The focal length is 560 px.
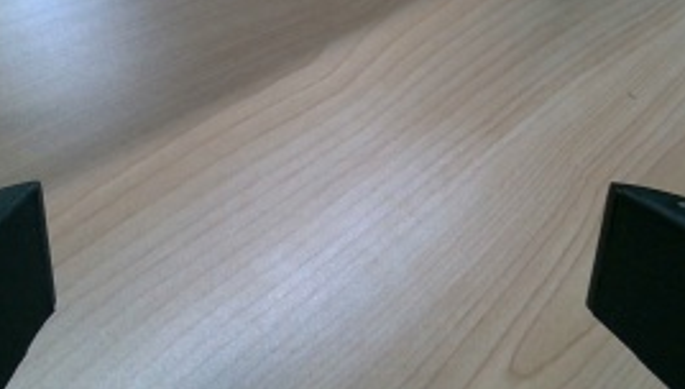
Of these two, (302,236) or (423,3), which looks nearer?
(302,236)

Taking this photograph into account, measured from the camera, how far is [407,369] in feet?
0.564

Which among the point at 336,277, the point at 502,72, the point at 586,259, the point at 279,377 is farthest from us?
the point at 502,72

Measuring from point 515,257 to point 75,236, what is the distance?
14.9cm

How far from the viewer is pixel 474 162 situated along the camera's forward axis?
0.731 ft

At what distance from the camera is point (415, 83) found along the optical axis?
0.241m

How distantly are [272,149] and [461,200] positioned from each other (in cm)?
7.2

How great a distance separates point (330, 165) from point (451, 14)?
0.376 ft

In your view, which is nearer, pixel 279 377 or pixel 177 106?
pixel 279 377

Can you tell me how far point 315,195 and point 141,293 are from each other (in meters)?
0.069

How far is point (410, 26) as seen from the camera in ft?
0.859

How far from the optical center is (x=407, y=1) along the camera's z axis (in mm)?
273

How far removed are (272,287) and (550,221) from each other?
106 mm

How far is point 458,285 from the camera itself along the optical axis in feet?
0.628

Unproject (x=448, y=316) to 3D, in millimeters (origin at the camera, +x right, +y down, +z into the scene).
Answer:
(33, 38, 184)

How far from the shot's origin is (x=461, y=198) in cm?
21.2

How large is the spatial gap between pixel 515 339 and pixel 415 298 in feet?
0.107

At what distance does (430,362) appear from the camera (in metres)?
0.175

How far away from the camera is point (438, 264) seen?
0.194 m

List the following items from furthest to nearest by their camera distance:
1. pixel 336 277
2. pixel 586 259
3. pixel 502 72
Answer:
1. pixel 502 72
2. pixel 586 259
3. pixel 336 277

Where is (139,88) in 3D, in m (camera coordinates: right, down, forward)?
(-0.081, -0.042, 0.212)

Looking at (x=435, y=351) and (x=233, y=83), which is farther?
(x=233, y=83)

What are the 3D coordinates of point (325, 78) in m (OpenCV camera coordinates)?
(-0.008, -0.049, 0.234)
